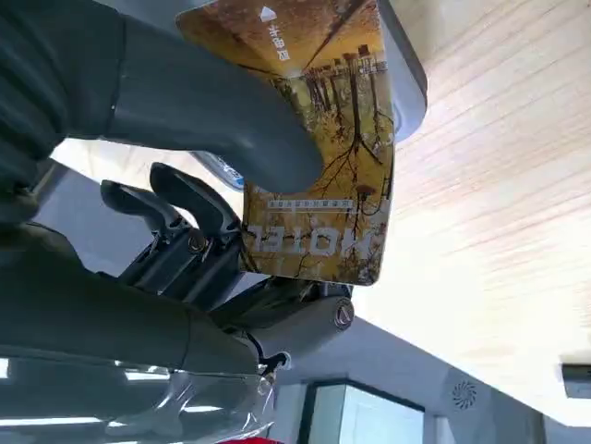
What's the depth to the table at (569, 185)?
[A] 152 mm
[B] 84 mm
A

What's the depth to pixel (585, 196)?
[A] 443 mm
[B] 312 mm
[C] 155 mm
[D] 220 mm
C

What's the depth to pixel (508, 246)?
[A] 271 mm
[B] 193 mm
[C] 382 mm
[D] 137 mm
B

